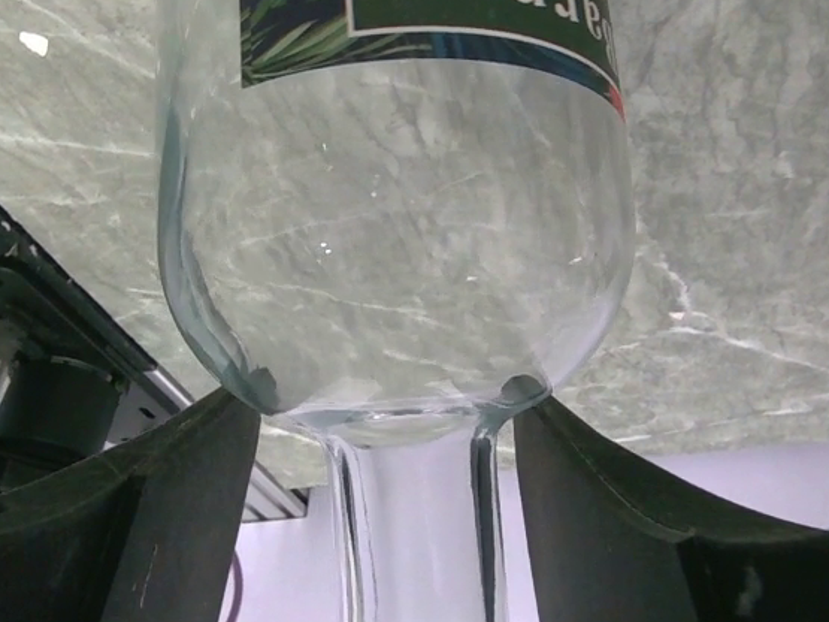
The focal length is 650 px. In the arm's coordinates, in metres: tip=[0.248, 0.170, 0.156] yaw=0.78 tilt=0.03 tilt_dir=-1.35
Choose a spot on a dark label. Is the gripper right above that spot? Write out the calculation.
Dark label: pixel (339, 6)
Spot straight below the gripper: (381, 387)
Gap right in the image: about -0.003 m
Gap up in the image: about 0.087 m
Image right, in the arm's axes = (cos(yaw), sin(yaw)) = (cos(0.78), sin(0.78)) = (0.711, 0.703)
Image up, in the arm's axes = (-sin(yaw), cos(yaw)) = (-0.703, 0.711)
Move = gap right * image right + gap up * image up = -0.003 * (0.711, 0.703) + 0.087 * (-0.703, 0.711) = (-0.063, 0.060) m
New position = tip + move = (0.248, 0.170) + (-0.063, 0.060) = (0.185, 0.230) m
Distance to move = sqrt((-0.063)^2 + 0.060^2) = 0.087 m
Lined up (within 0.02 m)? 0.087 >= 0.02, so no
